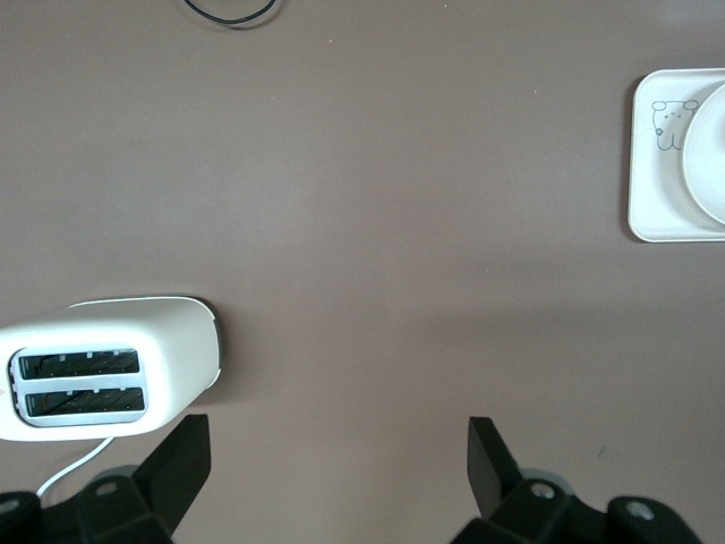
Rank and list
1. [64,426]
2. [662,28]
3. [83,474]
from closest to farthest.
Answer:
[64,426] < [662,28] < [83,474]

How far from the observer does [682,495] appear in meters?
0.636

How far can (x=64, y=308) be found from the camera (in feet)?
2.024

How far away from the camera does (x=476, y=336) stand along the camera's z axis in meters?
0.614

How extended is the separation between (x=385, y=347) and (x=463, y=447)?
186 millimetres

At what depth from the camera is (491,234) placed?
1.963 ft

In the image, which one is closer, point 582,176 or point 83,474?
point 582,176

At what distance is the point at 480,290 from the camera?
1.991 feet

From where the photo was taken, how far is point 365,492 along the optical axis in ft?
2.101

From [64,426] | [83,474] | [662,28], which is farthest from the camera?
[83,474]

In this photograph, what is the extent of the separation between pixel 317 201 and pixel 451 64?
252 mm

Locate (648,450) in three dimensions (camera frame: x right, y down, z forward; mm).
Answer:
(408, 251, 629)

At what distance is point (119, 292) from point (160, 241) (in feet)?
0.310

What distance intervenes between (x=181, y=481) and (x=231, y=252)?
0.503 metres

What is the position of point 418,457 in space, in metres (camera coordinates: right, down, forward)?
(0.076, 0.261, 0.633)

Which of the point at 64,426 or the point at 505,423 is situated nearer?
the point at 64,426

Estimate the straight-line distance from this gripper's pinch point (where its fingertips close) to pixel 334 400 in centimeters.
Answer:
47.7

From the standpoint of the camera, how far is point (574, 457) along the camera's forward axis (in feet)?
2.071

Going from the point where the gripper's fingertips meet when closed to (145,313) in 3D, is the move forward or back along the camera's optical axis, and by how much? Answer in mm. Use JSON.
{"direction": "forward", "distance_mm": 350}

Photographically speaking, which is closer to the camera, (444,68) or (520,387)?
(444,68)

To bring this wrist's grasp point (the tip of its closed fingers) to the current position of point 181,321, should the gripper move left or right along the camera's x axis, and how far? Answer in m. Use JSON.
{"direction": "left", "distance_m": 0.212}

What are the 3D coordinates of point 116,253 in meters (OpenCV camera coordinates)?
(-0.348, -0.033, 0.607)

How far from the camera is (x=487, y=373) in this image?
0.619m

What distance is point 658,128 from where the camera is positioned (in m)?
0.577

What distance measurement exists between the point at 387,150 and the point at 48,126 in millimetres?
461

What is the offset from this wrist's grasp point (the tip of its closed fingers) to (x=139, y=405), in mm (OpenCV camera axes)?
(-239, 79, 316)

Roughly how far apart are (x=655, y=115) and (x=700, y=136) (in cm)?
6.8
